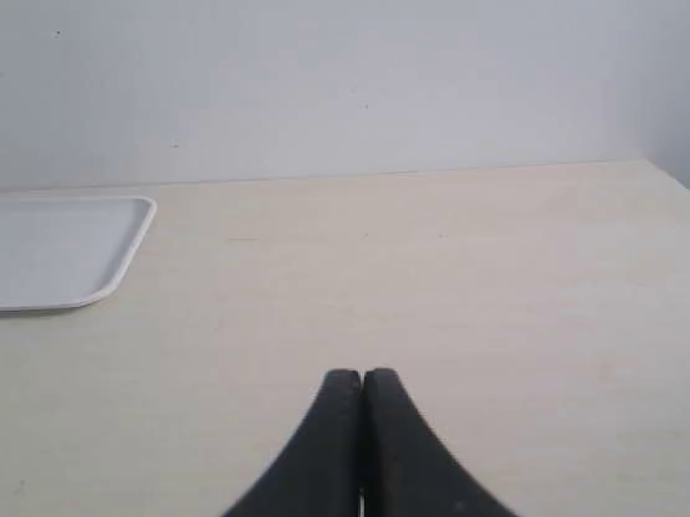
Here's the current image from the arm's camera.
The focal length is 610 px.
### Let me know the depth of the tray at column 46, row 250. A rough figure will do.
56 cm.

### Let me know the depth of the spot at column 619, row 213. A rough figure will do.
61 cm.

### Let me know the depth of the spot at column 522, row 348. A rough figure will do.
44 cm.

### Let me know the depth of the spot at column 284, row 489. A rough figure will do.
8 cm.

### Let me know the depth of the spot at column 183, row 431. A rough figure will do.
38 cm.

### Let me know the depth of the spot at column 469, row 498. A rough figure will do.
7 cm.

